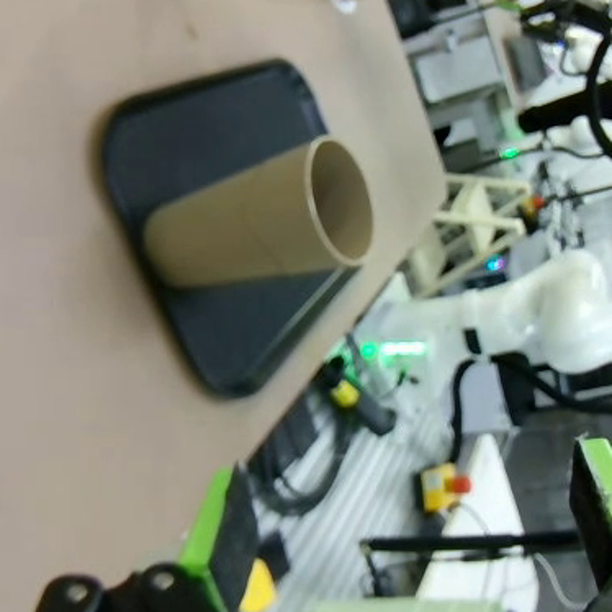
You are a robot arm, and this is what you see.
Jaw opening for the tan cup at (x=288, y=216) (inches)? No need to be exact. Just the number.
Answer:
3
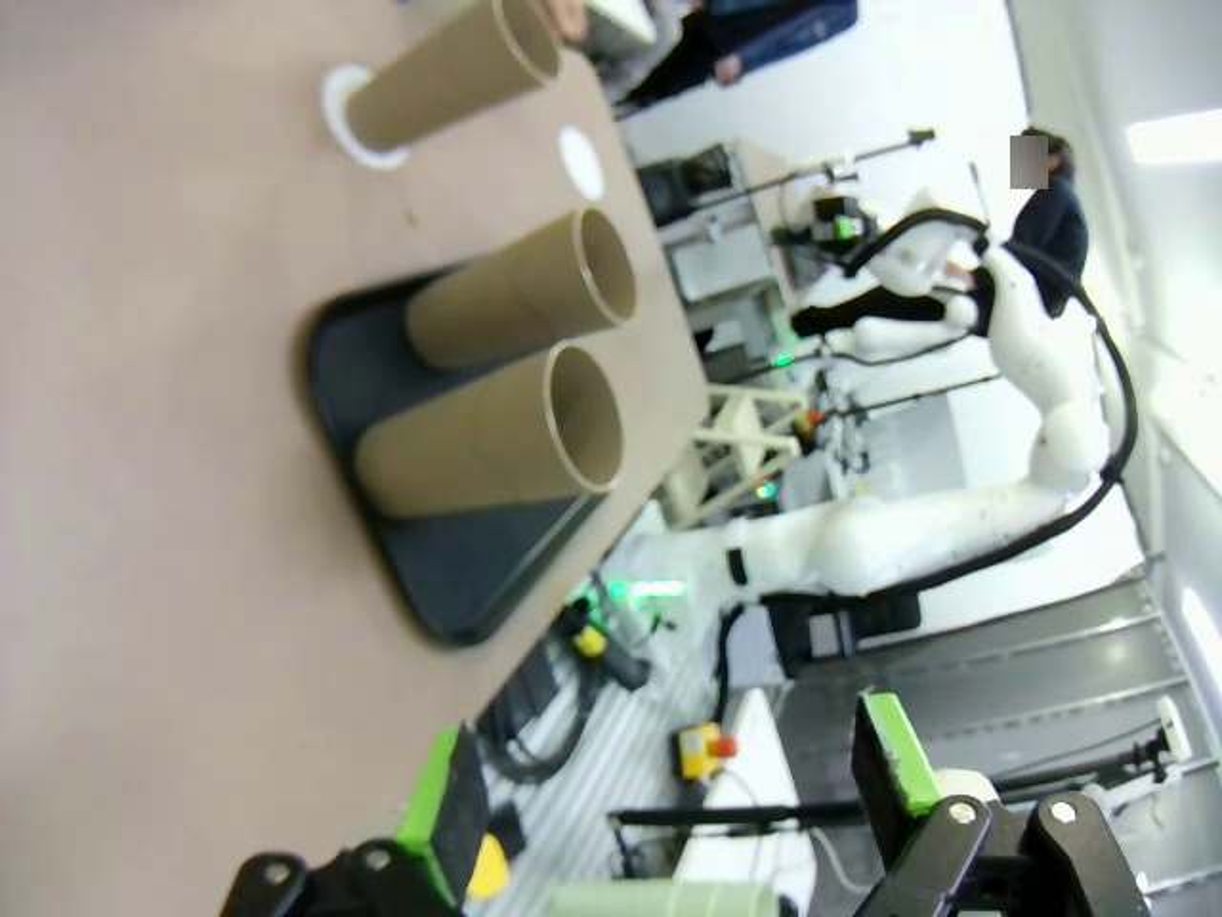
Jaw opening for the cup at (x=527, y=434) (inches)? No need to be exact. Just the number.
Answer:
3
